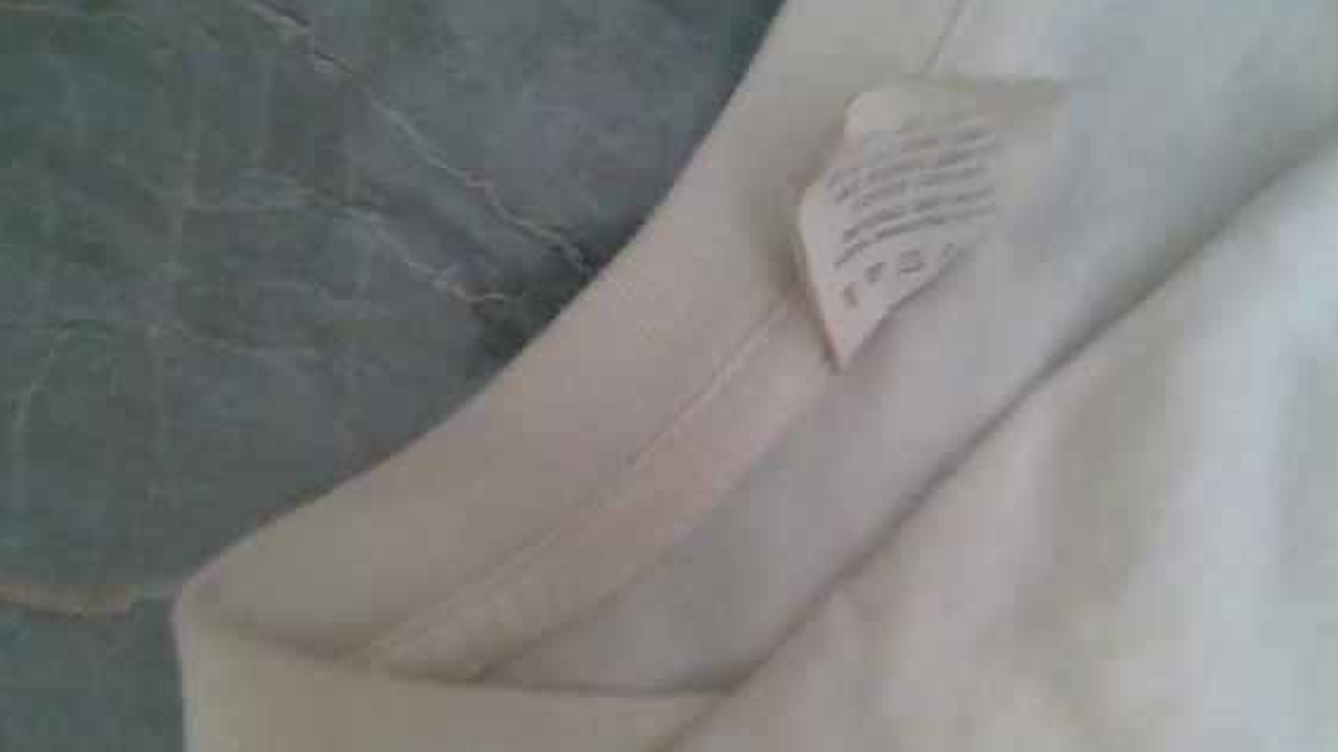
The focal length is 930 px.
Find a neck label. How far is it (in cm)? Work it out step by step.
Position in the image: (923, 202)
Opposite edges: (801, 278), (1009, 81)
Span in pixels = sqrt((1009 - 801)^2 + (278 - 81)^2) = 286 px
Physical span ≈ 3.5 cm
Distance from the camera = focal length * physical span / span in pixels = 930 * 3.5 / 286 = 11.4 cm
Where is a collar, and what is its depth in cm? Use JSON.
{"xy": [627, 450], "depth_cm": 11.7}
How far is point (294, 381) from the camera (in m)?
0.112
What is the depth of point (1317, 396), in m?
0.122
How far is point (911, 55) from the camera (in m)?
0.110
